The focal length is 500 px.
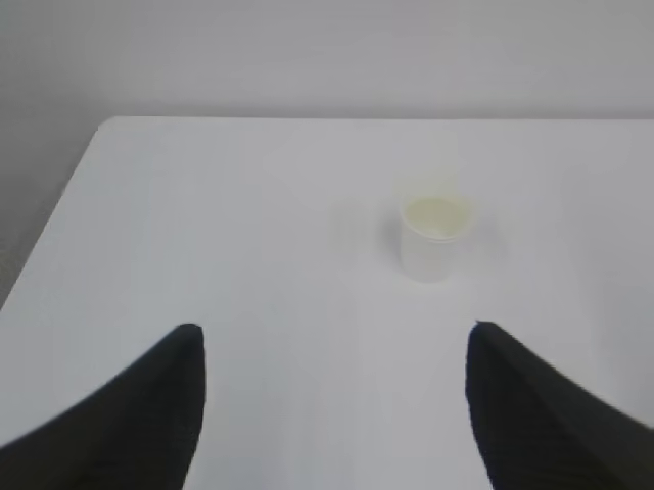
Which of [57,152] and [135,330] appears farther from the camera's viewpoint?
[57,152]

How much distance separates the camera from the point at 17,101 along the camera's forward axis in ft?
2.408

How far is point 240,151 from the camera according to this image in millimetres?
659

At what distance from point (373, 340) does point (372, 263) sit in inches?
3.58

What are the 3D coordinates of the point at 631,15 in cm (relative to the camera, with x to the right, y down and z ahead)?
(35.7, -25.0, 59.4)

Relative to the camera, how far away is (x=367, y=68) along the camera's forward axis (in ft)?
2.185

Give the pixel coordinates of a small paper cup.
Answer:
(434, 238)

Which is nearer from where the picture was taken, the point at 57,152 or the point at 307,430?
the point at 307,430

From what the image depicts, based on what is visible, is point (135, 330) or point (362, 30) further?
point (362, 30)

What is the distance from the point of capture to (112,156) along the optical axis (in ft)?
2.153

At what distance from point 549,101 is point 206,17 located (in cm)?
46.6

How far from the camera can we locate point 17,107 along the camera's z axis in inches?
29.22

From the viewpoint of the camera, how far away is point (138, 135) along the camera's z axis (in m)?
0.685

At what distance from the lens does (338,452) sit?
409 mm

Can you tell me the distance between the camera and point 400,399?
43.8cm

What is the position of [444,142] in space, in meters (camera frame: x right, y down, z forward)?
(0.154, -0.113, 0.664)

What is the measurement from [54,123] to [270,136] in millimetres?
344

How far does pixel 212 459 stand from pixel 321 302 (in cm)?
17.1
